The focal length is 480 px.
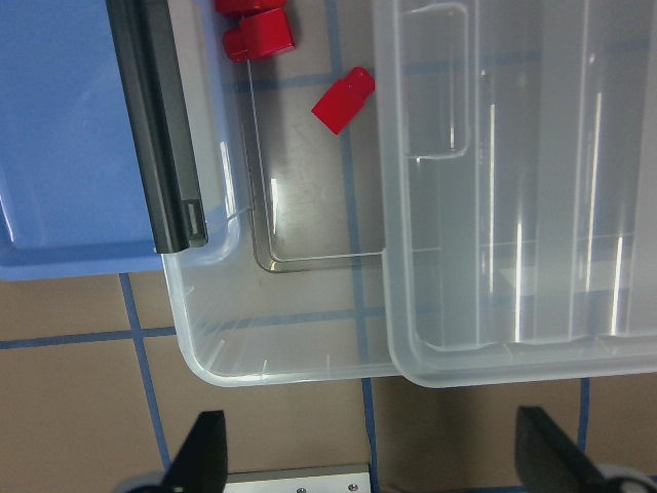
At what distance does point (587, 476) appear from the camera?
11.0cm

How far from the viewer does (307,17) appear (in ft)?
1.375

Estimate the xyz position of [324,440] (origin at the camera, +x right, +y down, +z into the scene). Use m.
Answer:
(-0.007, 0.218, 0.541)

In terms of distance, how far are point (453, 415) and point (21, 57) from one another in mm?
560

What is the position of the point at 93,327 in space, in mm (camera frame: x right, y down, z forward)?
(-252, 83, 505)

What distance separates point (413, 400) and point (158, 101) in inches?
15.88

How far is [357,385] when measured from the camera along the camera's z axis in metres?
0.521

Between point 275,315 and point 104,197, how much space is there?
205mm

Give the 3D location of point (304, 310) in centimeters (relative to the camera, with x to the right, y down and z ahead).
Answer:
(-2.8, 6.5, 49.5)

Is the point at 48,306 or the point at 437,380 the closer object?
the point at 437,380

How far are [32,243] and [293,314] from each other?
0.890 feet

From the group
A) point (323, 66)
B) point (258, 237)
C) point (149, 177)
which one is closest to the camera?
point (149, 177)

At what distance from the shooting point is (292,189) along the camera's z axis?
18.14 inches

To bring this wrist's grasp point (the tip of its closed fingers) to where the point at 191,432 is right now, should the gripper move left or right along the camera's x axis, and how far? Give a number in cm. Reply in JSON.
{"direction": "left", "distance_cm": 5.1}

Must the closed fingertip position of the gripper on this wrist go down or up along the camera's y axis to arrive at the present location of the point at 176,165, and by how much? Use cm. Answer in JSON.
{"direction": "up", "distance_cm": 10.7}

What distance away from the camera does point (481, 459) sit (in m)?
0.547

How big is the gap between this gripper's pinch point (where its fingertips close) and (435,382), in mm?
179

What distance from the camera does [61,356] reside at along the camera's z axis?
515 mm

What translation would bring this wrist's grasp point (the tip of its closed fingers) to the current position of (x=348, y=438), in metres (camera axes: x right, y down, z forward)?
(0.007, 0.157, 0.379)

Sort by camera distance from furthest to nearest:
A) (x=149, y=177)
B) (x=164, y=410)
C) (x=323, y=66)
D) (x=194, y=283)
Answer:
(x=164, y=410), (x=323, y=66), (x=194, y=283), (x=149, y=177)

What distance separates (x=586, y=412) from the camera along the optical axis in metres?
0.529

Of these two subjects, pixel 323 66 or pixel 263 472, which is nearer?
pixel 323 66

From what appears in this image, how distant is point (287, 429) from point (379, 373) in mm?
258

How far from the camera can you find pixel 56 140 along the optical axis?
17.69 inches

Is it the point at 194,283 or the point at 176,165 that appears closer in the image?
the point at 176,165

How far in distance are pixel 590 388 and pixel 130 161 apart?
0.535 metres

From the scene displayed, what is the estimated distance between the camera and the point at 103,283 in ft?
1.609
